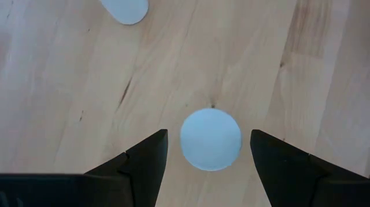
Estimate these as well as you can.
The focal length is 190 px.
sideways offset of the bottle located at (210, 140) from fingertips (cm; count right as positive): 0.3
